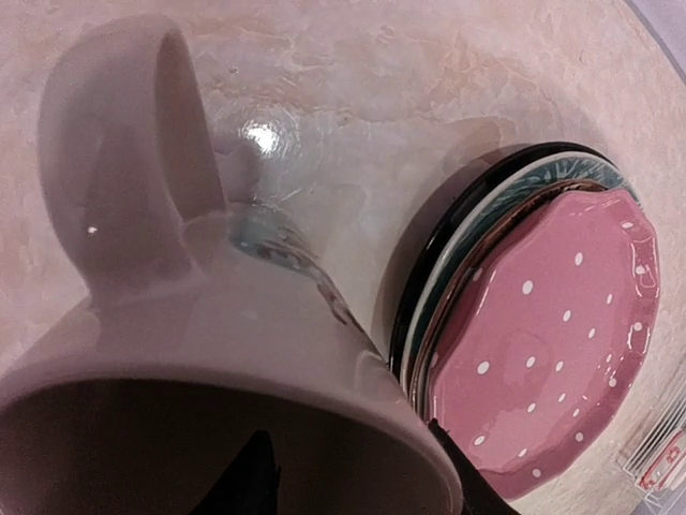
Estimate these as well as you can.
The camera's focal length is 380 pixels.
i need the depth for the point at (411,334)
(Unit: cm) approximately 16.5cm
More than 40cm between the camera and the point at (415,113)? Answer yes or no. no
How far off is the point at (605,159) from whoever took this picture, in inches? approximately 7.4in
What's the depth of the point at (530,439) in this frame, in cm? approximately 20.0cm
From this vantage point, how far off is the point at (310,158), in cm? approximately 17.4cm
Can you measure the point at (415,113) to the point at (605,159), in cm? approximately 12.4cm
